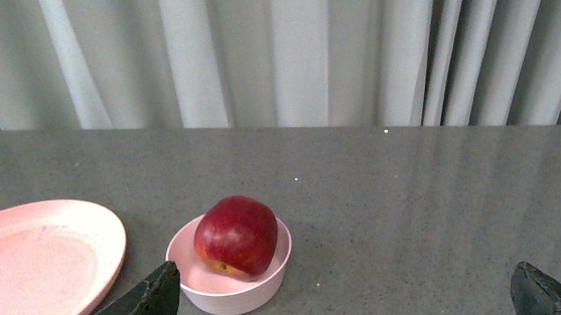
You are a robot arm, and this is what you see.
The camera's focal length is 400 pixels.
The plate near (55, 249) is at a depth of 45.5 cm.
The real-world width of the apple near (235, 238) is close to 7.7 cm.
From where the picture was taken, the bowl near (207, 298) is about 34.8 cm away.
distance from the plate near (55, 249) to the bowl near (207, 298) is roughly 23.1 cm
